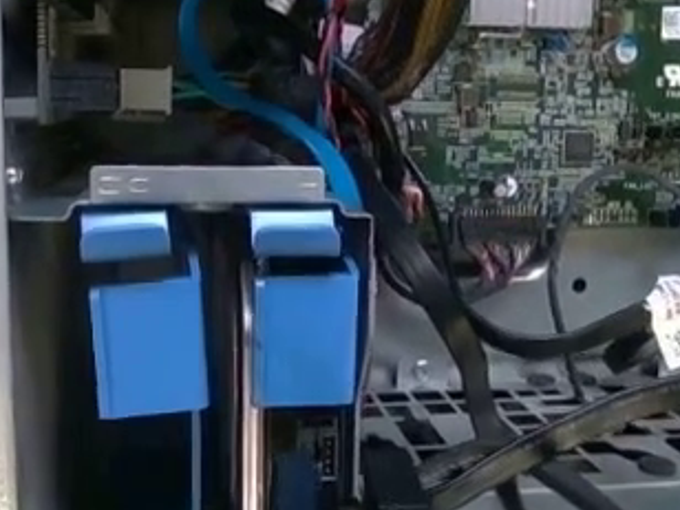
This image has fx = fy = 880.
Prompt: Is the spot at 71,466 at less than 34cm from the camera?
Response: Yes

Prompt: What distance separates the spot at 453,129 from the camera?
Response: 31.0cm

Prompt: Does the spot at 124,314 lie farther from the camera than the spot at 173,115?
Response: No

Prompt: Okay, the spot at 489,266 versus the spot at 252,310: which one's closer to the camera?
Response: The spot at 252,310

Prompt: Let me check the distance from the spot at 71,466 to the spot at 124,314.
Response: 10.1cm

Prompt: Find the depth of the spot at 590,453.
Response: 27.9cm

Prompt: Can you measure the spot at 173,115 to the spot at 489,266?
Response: 13.9cm

